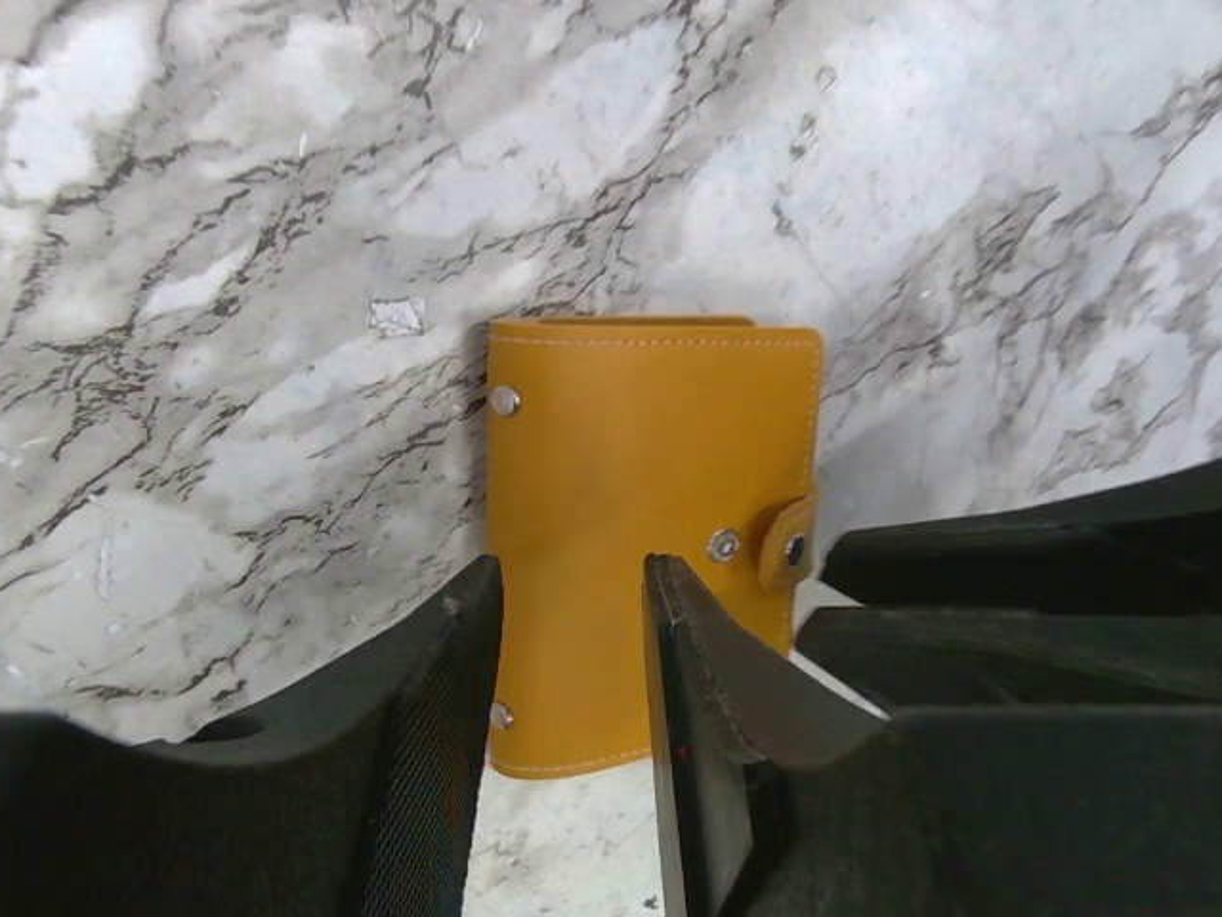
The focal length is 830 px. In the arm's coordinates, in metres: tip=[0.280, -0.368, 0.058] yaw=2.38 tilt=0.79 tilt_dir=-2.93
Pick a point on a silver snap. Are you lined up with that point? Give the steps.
Silver snap: pixel (506, 400)
Going straight down, the gripper lands at: (502, 524)
Offset right in the picture: about 0.001 m
Offset up in the picture: about 0.026 m
Picture right, in the arm's axes = (cos(yaw), sin(yaw)) = (cos(2.38), sin(2.38)) = (-0.724, 0.690)
Picture up, in the arm's axes = (-sin(yaw), cos(yaw)) = (-0.690, -0.724)
Move = offset right * picture right + offset up * picture up = 0.001 * (-0.724, 0.690) + 0.026 * (-0.690, -0.724) = (-0.019, -0.018) m
Goal = tip + move = (0.280, -0.368) + (-0.019, -0.018) = (0.261, -0.386) m
Distance to move = sqrt((-0.019)^2 + (-0.018)^2) = 0.026 m
Lined up (within 0.02 m)? 0.026 >= 0.02, so no
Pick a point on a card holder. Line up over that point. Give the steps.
Card holder: pixel (653, 419)
Going straight down, the gripper lands at: (502, 524)
Offset right in the picture: about 0.032 m
Offset up in the picture: about 0.020 m
Picture right, in the arm's axes = (cos(yaw), sin(yaw)) = (cos(2.38), sin(2.38)) = (-0.724, 0.690)
Picture up, in the arm's axes = (-sin(yaw), cos(yaw)) = (-0.690, -0.724)
Move = offset right * picture right + offset up * picture up = 0.032 * (-0.724, 0.690) + 0.020 * (-0.690, -0.724) = (-0.037, 0.008) m
Goal = tip + move = (0.280, -0.368) + (-0.037, 0.008) = (0.243, -0.360) m
Distance to move = sqrt((-0.037)^2 + 0.008^2) = 0.038 m
Lined up before moving (within 0.02 m)? 0.038 >= 0.02, so no
